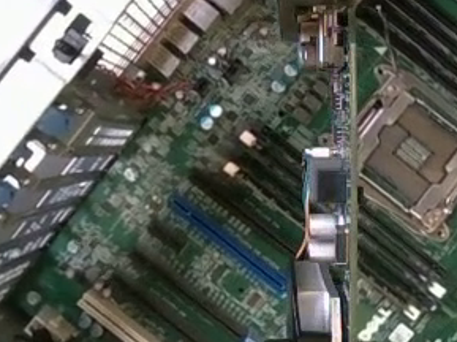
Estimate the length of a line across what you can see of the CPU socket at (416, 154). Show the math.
Real size ≈ 7.8 cm
Endpoints: (381, 206), (452, 103)
Apparent size = √((452 - 381)² + (206 - 103)²) = 125 px
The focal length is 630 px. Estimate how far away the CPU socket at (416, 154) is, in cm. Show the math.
Distance = focal length · real size / apparent size = 630 · 7.8 / 125 = 39.3 cm
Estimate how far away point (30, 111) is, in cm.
24.0
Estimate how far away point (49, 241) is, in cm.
39.1
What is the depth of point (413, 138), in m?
0.389
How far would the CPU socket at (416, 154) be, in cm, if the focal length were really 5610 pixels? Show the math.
Distance = focal length · real size / apparent size = 5610 · 7.8 / 125 = 350.1 cm
